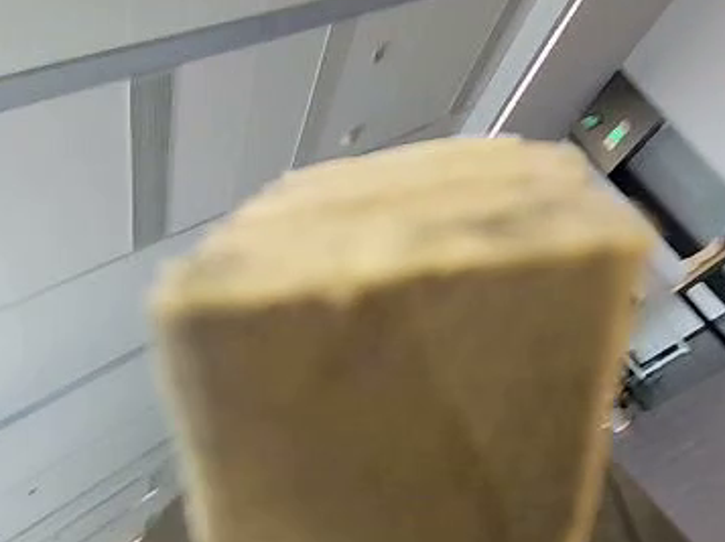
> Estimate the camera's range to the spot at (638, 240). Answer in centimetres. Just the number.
4.5
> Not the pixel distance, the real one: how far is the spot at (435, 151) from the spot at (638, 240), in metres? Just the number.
0.026
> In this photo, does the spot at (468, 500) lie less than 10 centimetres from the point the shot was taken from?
yes
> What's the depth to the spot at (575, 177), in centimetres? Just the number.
5.5
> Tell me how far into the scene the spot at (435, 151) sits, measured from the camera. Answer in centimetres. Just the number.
6.5
